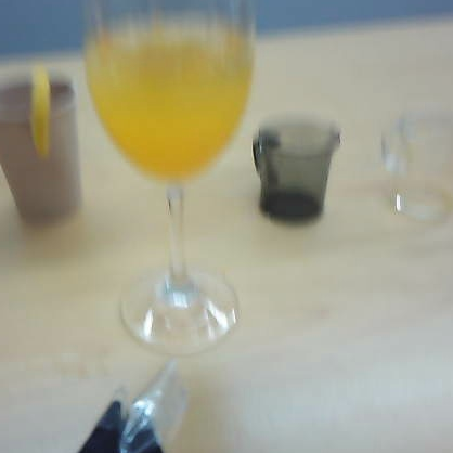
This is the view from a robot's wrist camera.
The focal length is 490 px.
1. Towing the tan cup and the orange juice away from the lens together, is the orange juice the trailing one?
yes
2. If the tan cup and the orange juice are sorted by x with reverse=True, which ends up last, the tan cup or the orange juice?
the tan cup
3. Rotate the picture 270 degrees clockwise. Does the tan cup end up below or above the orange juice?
below
